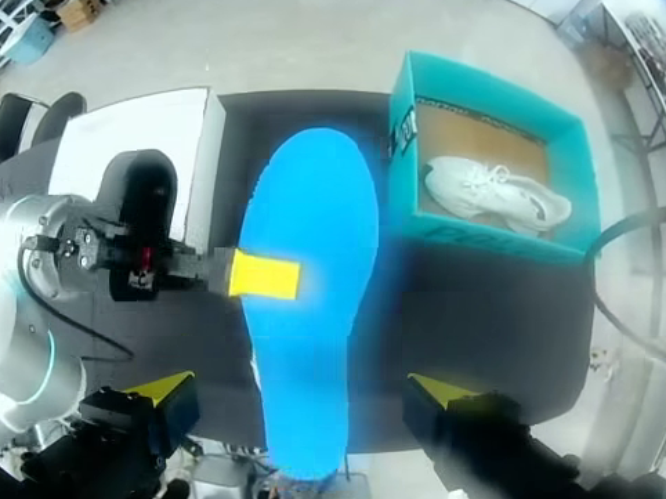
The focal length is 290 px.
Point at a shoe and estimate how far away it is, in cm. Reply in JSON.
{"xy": [466, 187], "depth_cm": 40.1}
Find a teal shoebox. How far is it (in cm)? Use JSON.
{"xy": [438, 82], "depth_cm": 39.7}
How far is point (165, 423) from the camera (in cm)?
8.3
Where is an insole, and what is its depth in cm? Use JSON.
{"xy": [311, 213], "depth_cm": 18.3}
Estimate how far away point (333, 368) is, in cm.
17.4
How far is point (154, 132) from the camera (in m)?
0.416
